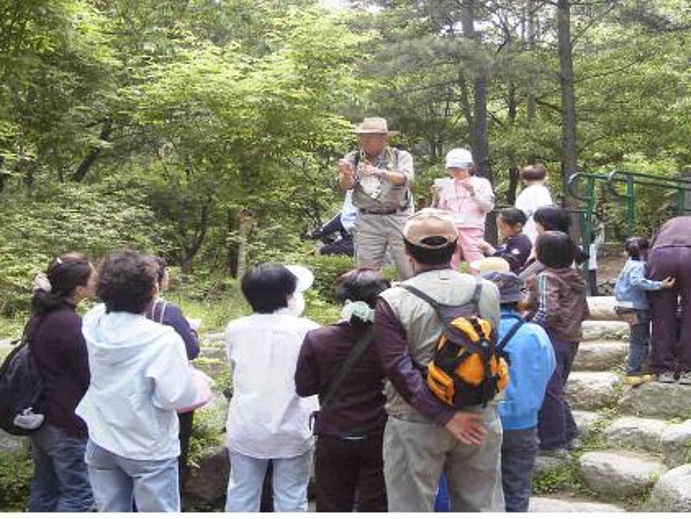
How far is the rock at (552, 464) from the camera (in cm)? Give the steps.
Edges: (534, 465), (571, 457)
Real size ~ 27.1 cm
Size in pixels = sqrt((571 - 534)**2 + (465 - 457)**2) = 38 px
Focal length ~ 750 px
Distance from the camera = focal length * real size / size in pixels = 750 * 27.1 / 38 = 534.9 cm
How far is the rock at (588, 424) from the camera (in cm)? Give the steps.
Edges: (573, 418), (604, 418)
Real size ~ 23.5 cm
Size in pixels = 604 - 573 = 31 px
Distance from the camera = focal length * real size / size in pixels = 750 * 23.5 / 31 = 568.5 cm
